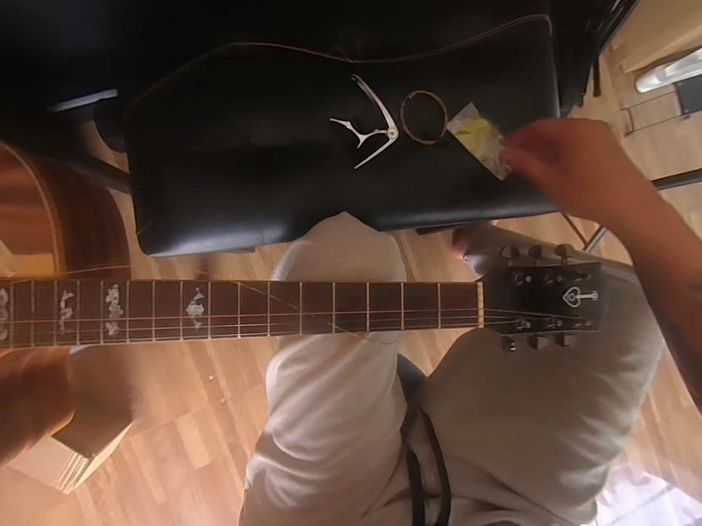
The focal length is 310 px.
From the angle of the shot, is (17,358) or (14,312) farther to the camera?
(17,358)

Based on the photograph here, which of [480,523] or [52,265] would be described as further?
[480,523]

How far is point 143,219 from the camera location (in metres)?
0.35

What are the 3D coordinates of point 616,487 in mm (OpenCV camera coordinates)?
(940, 795, 1105)

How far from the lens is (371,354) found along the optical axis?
1.000 ft

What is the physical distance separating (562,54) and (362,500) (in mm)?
1140

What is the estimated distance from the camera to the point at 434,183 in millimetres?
412

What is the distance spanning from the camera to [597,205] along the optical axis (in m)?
0.28

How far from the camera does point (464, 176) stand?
0.40 metres

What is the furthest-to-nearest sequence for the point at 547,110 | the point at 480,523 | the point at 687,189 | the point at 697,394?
the point at 687,189 > the point at 547,110 > the point at 480,523 > the point at 697,394

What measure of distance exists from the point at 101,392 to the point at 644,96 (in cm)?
184.6

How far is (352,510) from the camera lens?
0.31 m

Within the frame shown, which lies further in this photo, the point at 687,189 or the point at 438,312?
the point at 687,189

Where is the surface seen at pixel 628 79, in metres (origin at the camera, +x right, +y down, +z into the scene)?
(0.896, -0.594, 1.006)

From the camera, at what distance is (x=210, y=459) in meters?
0.83

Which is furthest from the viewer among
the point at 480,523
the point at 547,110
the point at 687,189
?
the point at 687,189

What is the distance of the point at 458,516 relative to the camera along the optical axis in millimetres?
333

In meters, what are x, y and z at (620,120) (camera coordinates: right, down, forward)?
(0.862, -0.456, 0.999)

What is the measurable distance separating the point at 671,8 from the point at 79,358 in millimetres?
1809

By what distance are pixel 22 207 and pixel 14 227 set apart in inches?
0.68

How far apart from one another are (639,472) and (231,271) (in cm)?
151.3

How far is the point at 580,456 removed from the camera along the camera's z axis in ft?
1.25

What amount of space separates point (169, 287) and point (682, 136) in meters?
1.57
